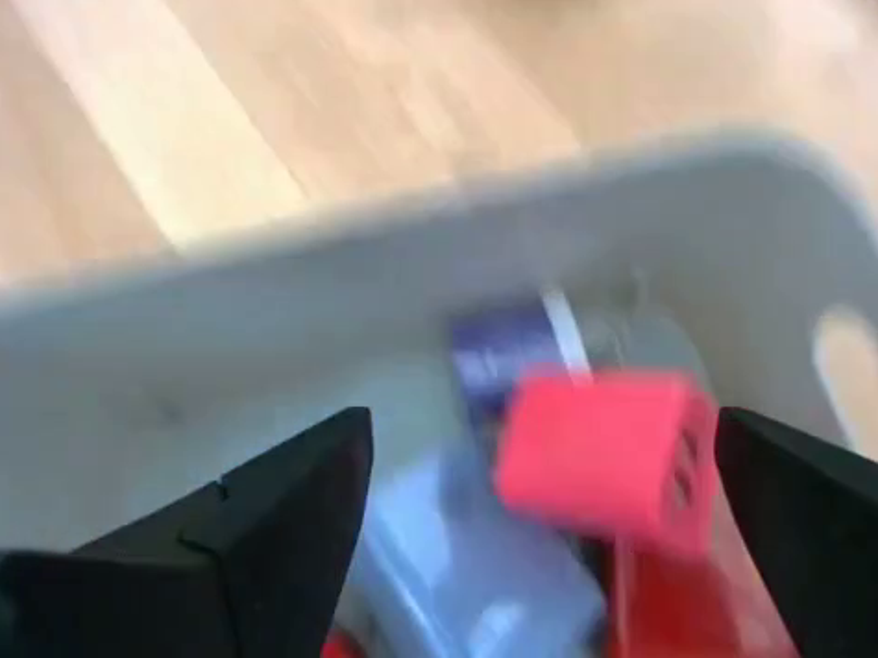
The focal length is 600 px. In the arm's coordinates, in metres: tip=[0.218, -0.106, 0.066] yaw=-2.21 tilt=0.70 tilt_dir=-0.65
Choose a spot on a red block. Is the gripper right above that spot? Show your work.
Red block: pixel (605, 457)
Spot straight below the gripper: (535, 445)
Error right in the image: about 0.013 m
Error up in the image: about -0.003 m
Image right, in the arm's axes = (cos(yaw), sin(yaw)) = (cos(-2.21), sin(-2.21)) = (-0.597, -0.803)
Image up, in the arm's axes = (-sin(yaw), cos(yaw)) = (0.803, -0.597)
Move = error right * image right + error up * image up = 0.013 * (-0.597, -0.803) + (-0.003) * (0.803, -0.597) = (-0.010, -0.009) m
Target = tip + move = (0.218, -0.106) + (-0.010, -0.009) = (0.208, -0.115) m
Distance to move = sqrt((-0.010)^2 + (-0.009)^2) = 0.013 m
Lined up (within 0.02 m)? 0.013 < 0.02, so yes
